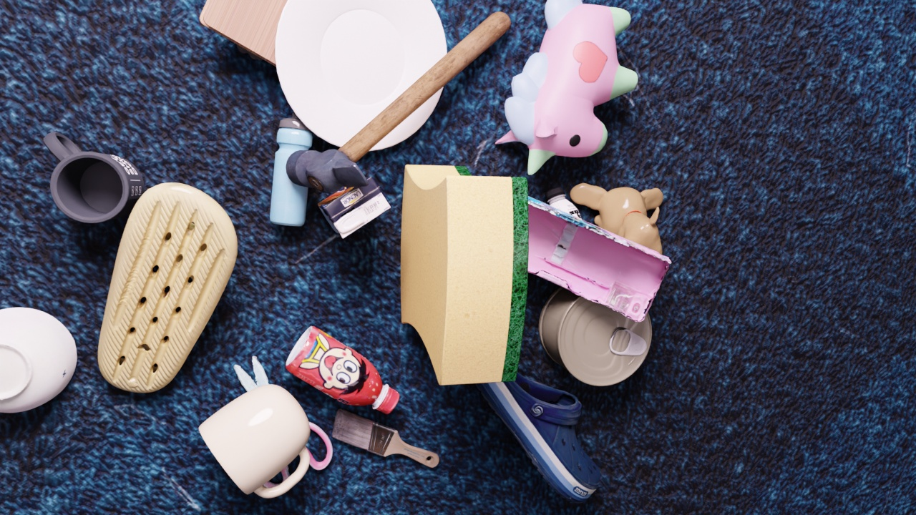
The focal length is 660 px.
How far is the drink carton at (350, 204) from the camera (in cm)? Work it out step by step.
Edge pixels: (328, 222), (380, 189)
Real size across the view ≈ 6.8 cm
Apparent size = √((380 − 328)² + (222 − 189)²) = 62 px
Depth = focal length × real size ÷ apparent size = 660 × 6.8 ÷ 62 = 72.4 cm
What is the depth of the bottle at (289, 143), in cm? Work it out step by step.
Edge pixels: (295, 117), (285, 225)
Real size across the view ≈ 12.4 cm
Apparent size = √((295 − 285)² + (225 − 117)²) = 108 px
Depth = focal length × real size ÷ apparent size = 660 × 12.4 ÷ 108 = 75.8 cm
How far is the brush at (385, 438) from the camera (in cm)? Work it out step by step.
Edge pixels: (334, 421), (439, 463)
Real size across the view ≈ 14.3 cm
Apparent size = √((439 − 334)² + (463 − 421)²) = 113 px
Depth = focal length × real size ÷ apparent size = 660 × 14.3 ÷ 113 = 83.5 cm
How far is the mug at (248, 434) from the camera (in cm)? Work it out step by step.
Edge pixels: (233, 400), (291, 487)
Real size across the view ≈ 11.9 cm
Apparent size = √((291 − 233)² + (487 − 400)²) = 105 px
Depth = focal length × real size ÷ apparent size = 660 × 11.9 ÷ 105 = 74.8 cm
